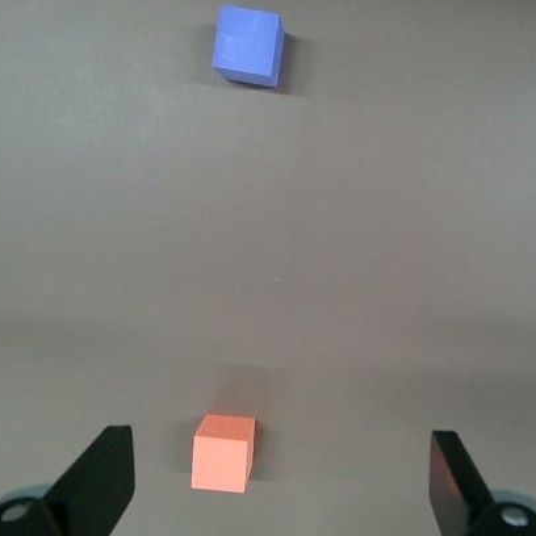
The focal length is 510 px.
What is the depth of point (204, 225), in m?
0.59
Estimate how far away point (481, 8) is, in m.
0.55
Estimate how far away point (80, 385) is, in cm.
61.7
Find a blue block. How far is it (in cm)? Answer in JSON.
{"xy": [251, 36], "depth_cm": 50.4}
